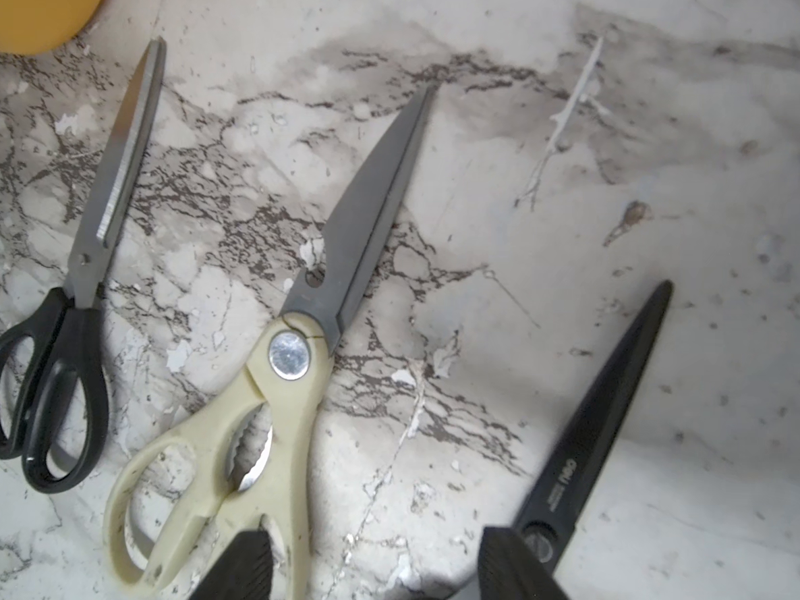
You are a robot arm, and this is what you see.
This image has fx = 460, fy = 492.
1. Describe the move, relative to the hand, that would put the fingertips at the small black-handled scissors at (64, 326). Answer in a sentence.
My fingers reach the small black-handled scissors at (64, 326) once I move 112 millimetres left, 4 millimetres up and 86 millimetres forward.
